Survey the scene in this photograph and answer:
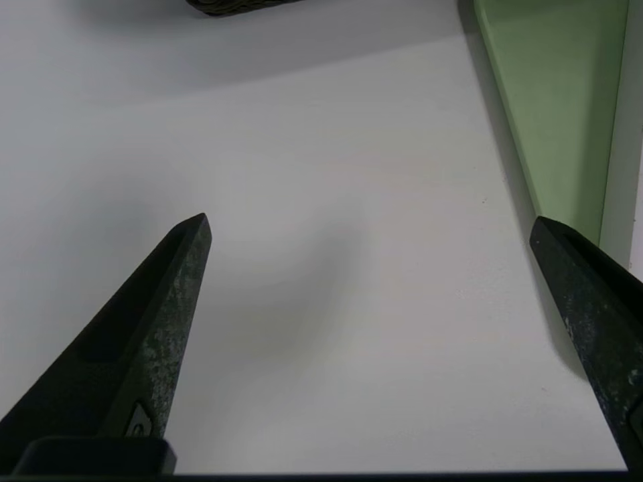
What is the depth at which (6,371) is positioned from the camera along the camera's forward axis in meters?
0.249

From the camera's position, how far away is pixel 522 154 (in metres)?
0.234

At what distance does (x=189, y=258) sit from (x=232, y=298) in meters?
0.141

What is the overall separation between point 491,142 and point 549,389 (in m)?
0.139

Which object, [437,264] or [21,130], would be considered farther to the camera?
[21,130]

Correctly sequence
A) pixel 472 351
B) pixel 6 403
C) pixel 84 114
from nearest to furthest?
pixel 472 351, pixel 6 403, pixel 84 114

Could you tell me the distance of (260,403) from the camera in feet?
0.755

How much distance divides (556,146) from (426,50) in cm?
9.6

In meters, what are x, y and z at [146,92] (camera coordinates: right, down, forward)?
(-0.111, -0.094, 0.277)

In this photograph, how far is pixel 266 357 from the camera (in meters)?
0.235

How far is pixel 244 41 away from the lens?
278 mm

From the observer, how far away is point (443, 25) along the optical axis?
0.265 m

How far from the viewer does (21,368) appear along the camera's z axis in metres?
0.248

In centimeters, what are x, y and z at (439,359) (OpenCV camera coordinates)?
(6.3, 6.3, 22.5)

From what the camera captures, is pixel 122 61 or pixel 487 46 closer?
pixel 487 46

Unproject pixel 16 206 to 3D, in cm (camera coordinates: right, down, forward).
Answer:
(-18.7, -2.1, 27.0)

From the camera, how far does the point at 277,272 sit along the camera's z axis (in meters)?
0.244

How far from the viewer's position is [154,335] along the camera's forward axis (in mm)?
84

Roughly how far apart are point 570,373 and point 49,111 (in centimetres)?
34.5

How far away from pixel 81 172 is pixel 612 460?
335 mm

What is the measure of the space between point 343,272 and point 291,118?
0.100 meters

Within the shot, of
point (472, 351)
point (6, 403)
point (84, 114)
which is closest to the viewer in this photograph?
point (472, 351)
